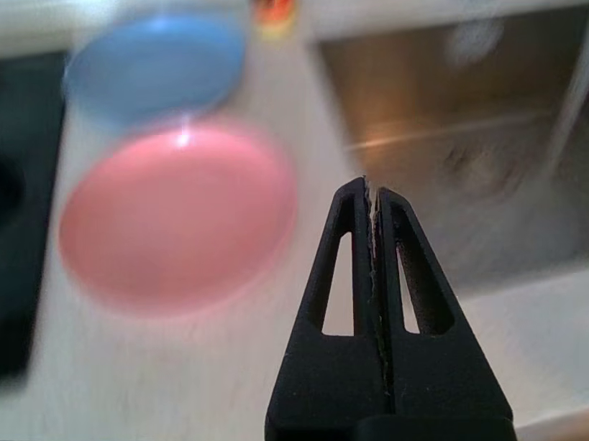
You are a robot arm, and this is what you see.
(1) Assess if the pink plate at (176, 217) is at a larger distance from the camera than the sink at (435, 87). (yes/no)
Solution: no
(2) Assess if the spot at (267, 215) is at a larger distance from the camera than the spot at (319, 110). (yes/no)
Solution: no
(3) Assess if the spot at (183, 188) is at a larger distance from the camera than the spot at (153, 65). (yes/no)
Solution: no
